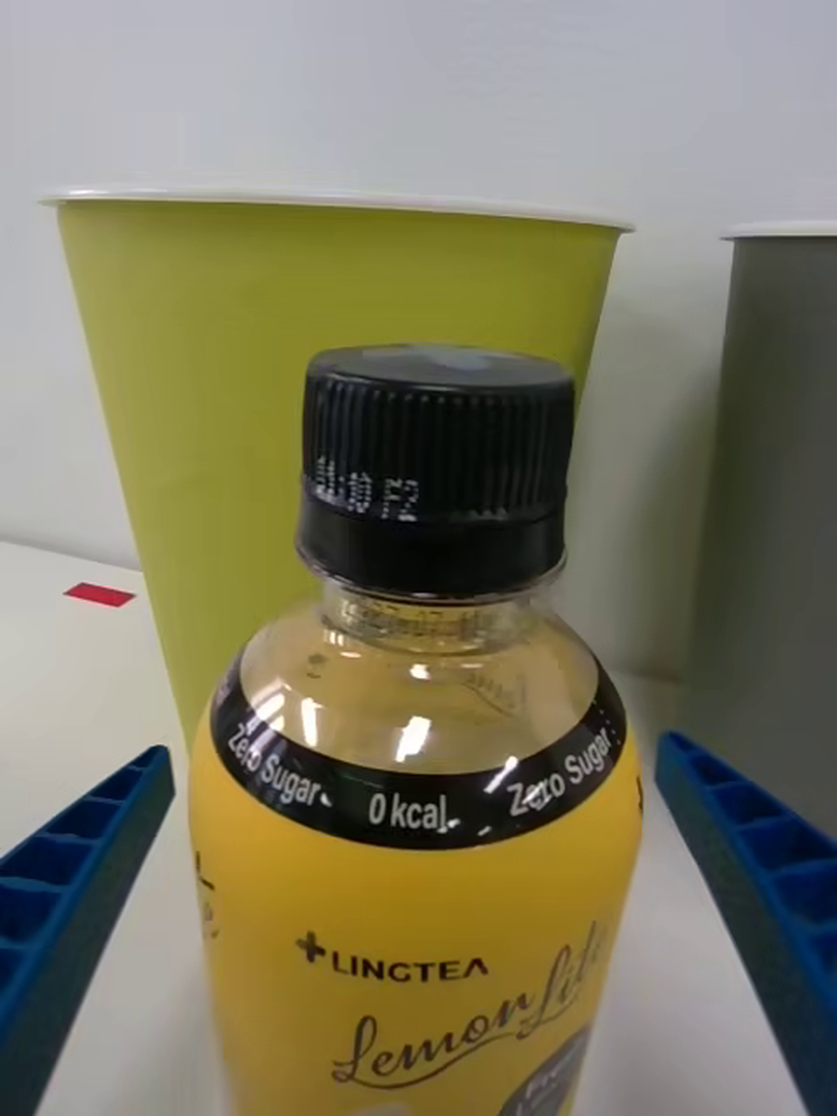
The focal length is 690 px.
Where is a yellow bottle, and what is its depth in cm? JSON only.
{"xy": [419, 830], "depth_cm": 7.1}
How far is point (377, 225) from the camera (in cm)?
15.9
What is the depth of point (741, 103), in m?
0.279
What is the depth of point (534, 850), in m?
0.073
